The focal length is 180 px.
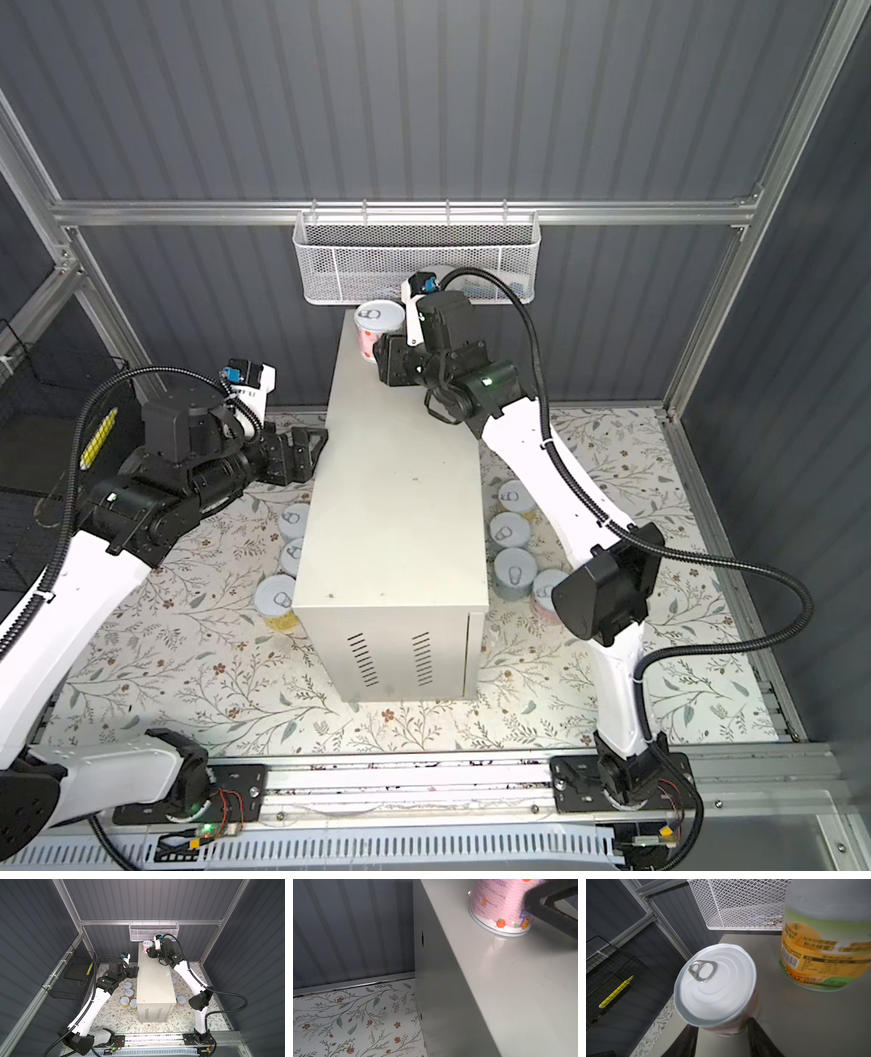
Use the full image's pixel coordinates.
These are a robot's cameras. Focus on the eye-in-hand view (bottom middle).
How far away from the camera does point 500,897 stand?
165mm

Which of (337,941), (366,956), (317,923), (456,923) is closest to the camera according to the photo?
(456,923)

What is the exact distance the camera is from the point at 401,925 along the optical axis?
0.515 m

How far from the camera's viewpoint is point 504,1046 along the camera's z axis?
0.340ft

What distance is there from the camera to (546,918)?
0.143 m

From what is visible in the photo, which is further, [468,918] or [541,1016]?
[468,918]

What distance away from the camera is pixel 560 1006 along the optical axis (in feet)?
0.417

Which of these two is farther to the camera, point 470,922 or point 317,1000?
point 317,1000

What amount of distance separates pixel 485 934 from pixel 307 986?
1.908 feet

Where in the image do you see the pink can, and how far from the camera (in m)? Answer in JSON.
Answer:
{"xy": [509, 887], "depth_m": 0.156}

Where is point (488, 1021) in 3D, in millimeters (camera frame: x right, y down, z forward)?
(37, 35, 114)

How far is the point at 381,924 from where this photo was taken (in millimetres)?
499

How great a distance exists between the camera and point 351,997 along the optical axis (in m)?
0.530

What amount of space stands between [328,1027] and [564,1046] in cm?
51.5

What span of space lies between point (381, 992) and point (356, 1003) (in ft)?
0.234

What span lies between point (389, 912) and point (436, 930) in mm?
316

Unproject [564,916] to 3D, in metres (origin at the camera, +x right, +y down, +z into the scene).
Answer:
(0.102, -0.038, 0.132)

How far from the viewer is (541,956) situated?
0.166 m
